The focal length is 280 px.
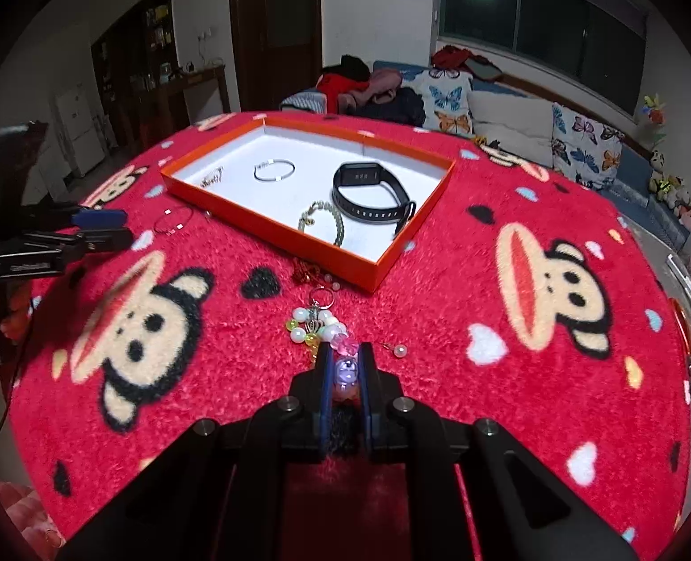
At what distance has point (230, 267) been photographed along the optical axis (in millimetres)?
204

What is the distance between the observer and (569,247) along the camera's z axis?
22.3cm

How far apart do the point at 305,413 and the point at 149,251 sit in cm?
24.1

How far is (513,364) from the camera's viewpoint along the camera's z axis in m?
0.152

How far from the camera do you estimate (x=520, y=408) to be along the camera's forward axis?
131mm

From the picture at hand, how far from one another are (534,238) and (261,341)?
0.886ft

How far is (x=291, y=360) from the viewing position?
15.8cm

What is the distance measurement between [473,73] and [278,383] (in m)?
1.974

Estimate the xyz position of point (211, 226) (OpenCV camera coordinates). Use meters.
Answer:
(-0.129, -0.053, 0.239)

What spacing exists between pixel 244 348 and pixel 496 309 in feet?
0.581

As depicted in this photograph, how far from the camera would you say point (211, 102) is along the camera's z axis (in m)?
2.122

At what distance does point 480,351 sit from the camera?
160mm

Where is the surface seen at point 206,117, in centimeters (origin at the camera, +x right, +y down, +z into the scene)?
(-149.3, -175.6, 228.7)

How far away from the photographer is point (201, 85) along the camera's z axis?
1.973 metres

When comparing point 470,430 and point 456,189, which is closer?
point 470,430

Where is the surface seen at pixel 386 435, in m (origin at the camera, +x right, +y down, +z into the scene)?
(0.011, 0.041, 0.064)

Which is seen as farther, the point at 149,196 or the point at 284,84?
the point at 284,84

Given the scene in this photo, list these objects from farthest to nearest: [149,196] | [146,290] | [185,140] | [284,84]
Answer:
1. [284,84]
2. [185,140]
3. [149,196]
4. [146,290]

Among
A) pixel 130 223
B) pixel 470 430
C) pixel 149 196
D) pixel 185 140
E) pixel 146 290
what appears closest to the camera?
pixel 470 430

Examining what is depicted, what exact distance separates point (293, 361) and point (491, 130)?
168.1cm

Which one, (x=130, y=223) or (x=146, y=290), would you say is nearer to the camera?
(x=146, y=290)

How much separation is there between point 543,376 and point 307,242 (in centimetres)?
19.1

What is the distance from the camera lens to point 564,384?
136 millimetres
